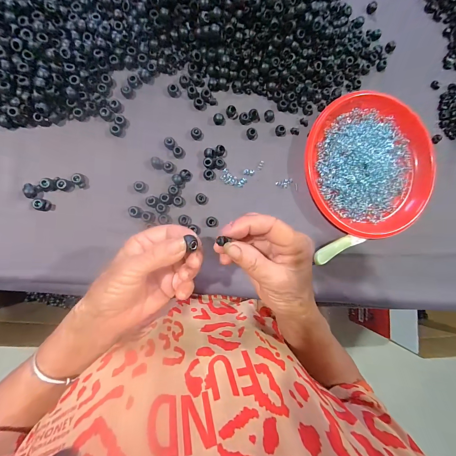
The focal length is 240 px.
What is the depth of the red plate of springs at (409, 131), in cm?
39.6
